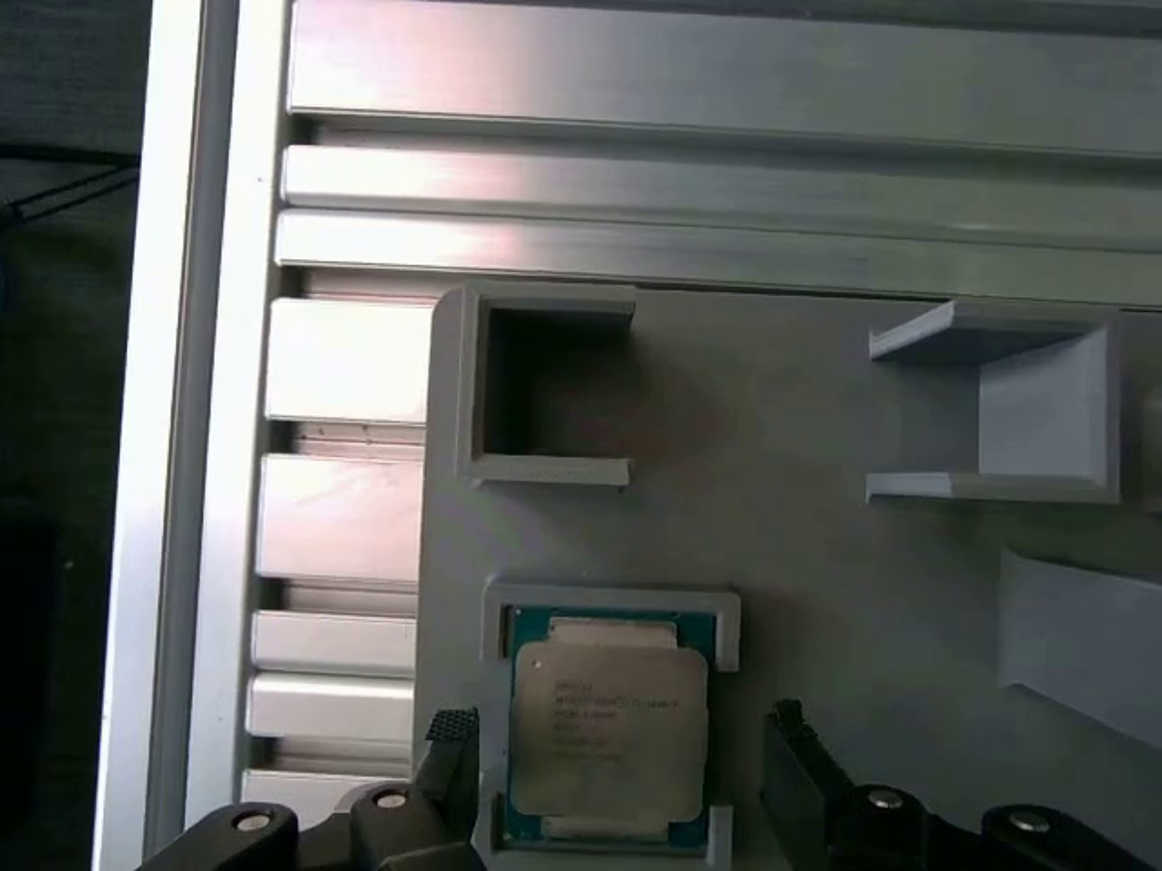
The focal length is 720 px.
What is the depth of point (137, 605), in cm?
18.1
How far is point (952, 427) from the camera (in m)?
0.175
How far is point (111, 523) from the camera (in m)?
1.033
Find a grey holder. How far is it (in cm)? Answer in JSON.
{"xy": [1010, 389], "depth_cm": 16.3}
